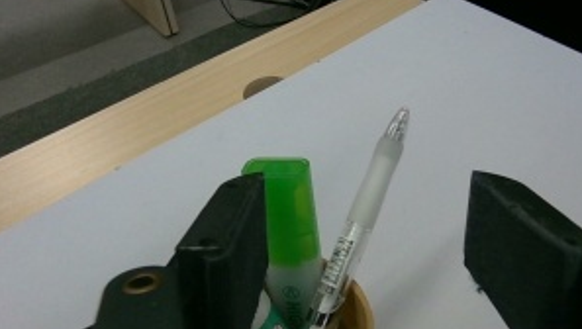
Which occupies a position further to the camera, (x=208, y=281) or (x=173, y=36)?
(x=173, y=36)

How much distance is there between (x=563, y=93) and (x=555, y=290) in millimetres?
358

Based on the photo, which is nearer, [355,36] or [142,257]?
[142,257]

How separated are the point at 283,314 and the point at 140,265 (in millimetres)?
136

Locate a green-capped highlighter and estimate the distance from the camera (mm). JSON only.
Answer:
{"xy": [287, 214], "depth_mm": 155}

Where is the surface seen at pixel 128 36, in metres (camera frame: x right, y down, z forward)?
(-0.618, -0.492, 1.710)

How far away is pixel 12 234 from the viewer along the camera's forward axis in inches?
11.69

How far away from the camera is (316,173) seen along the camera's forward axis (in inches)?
12.42

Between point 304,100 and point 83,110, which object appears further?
point 83,110

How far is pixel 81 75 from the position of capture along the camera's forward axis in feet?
5.123

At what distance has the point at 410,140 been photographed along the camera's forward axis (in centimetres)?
33.1

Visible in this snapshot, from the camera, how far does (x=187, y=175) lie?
0.322m

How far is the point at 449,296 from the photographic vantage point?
244 millimetres

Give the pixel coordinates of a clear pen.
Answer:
[369,200]

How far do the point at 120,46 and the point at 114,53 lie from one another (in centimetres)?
4.9

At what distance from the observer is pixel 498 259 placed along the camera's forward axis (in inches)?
3.41

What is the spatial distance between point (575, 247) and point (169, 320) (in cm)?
6.4

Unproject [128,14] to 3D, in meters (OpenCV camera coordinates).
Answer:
(-0.657, -0.611, 1.818)

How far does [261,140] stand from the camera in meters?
0.341
